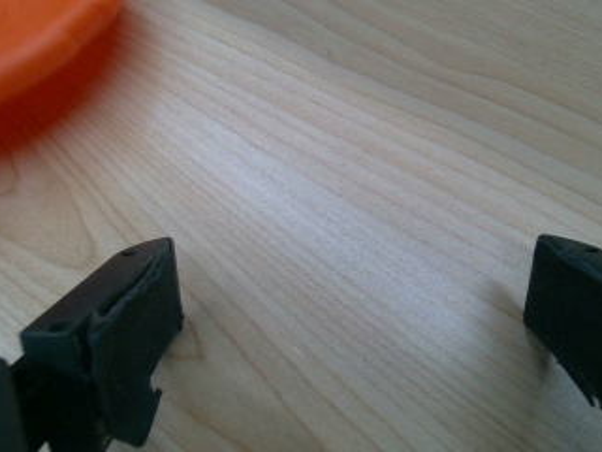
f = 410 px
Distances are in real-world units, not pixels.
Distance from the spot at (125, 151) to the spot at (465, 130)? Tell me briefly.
Close to 10.8 cm.
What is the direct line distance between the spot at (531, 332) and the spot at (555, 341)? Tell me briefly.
2.5 cm
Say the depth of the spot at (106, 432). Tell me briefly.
Depth: 6.2 cm.
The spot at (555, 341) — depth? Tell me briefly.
Roughly 7.8 cm from the viewpoint.
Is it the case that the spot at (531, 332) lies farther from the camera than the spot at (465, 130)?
no
